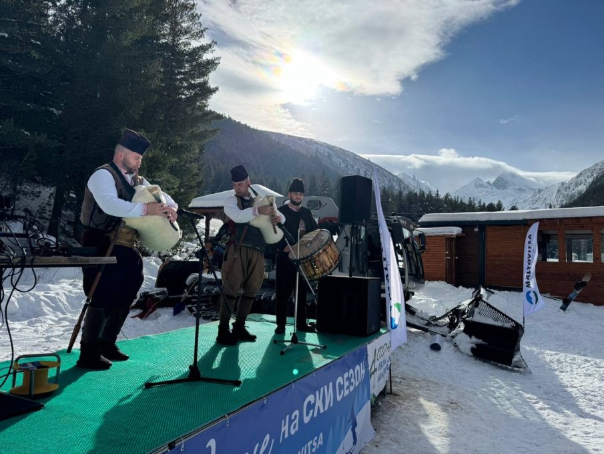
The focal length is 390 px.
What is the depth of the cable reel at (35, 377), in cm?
260.4
